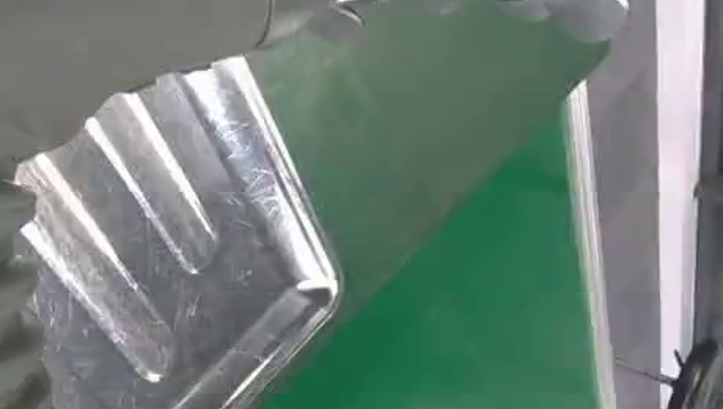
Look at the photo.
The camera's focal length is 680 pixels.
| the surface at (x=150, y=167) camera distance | 27.0 cm |
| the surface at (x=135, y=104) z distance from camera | 26.1 cm |
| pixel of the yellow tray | No yellow tray visible |
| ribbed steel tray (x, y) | (x=175, y=244) |
